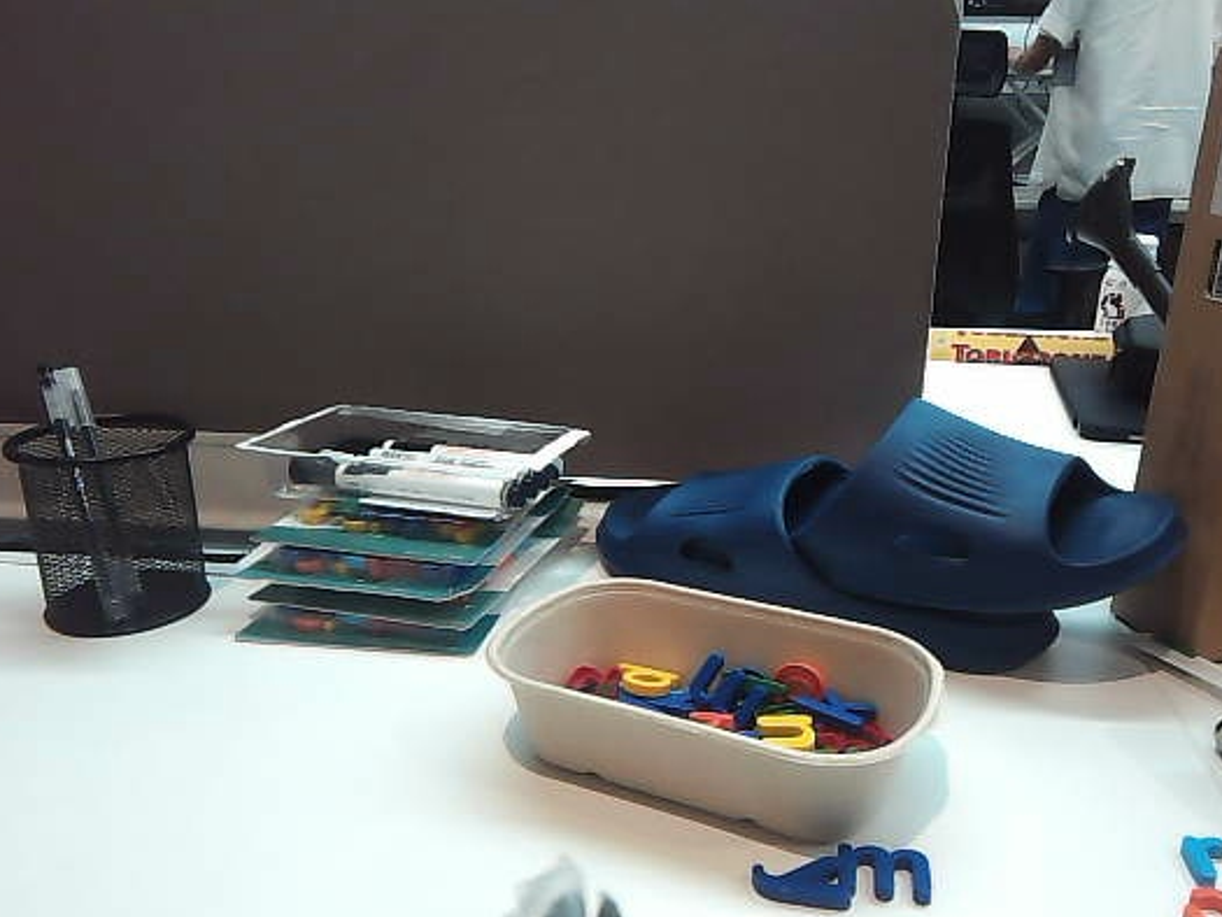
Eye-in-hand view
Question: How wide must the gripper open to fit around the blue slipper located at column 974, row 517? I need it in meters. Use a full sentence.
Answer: The span of the blue slipper located at column 974, row 517 from edge to edge is 0.094 meters.

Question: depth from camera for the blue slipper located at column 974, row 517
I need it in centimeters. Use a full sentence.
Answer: The blue slipper located at column 974, row 517 has a depth from the camera of 51.4 centimeters.

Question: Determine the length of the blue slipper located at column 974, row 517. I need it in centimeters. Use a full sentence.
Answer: From one end to the other, the blue slipper located at column 974, row 517 is roughly 14.7 centimeters.

